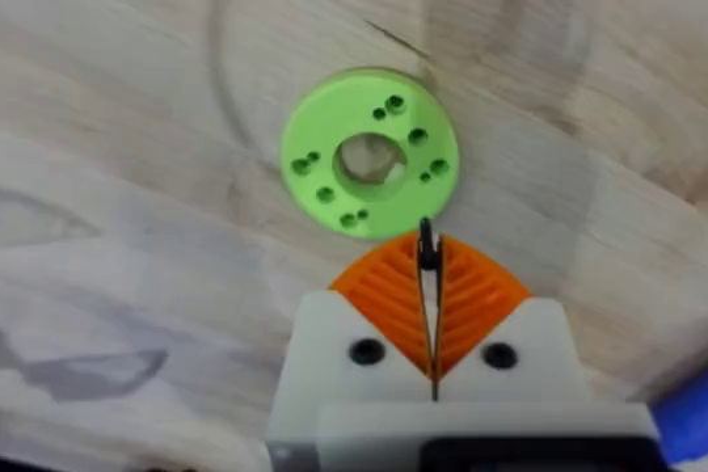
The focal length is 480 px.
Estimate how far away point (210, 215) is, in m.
0.276
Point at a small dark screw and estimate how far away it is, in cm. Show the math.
Position in the image: (367, 352)
Edges: (349, 352), (384, 352)
Span in pixels = 384 − 349 = 35 px
Physical span ≈ 1.1 cm
Distance = focal length × physical span / span in pixels = 480 × 1.1 / 35 = 15.1 cm
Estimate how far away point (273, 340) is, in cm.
33.1
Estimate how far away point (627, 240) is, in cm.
29.3
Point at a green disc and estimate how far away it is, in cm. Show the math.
Position in the image: (370, 100)
Edges: (282, 154), (458, 154)
Span in pixels = 458 − 282 = 176 px
Physical span ≈ 8.6 cm
Distance = focal length × physical span / span in pixels = 480 × 8.6 / 176 = 23.5 cm
